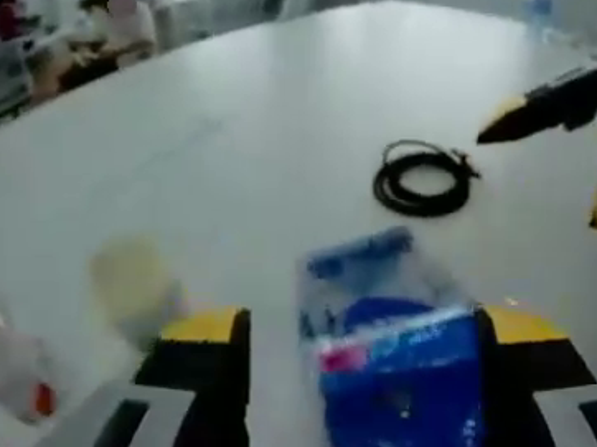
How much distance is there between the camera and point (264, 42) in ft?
3.131

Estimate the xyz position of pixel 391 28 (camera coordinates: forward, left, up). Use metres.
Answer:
(1.036, -0.305, 0.664)

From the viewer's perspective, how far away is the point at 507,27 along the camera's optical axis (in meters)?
1.154

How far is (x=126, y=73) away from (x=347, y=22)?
32.29 inches

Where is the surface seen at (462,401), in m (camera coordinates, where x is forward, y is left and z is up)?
(0.175, -0.091, -0.112)

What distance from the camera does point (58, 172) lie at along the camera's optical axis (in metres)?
0.464

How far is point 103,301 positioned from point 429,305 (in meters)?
0.225

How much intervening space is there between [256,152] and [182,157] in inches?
4.19

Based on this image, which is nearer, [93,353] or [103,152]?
[93,353]

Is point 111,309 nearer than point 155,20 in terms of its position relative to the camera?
Yes

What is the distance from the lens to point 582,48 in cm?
93.1

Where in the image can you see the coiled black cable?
[423,177]

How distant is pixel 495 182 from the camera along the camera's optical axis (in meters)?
0.361

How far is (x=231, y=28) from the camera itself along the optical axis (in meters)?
2.275

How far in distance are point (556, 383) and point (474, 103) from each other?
1.926 ft

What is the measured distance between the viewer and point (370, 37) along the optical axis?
93.2cm

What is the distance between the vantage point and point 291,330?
0.841 ft

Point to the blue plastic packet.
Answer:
[396,380]

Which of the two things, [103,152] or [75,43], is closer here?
[103,152]
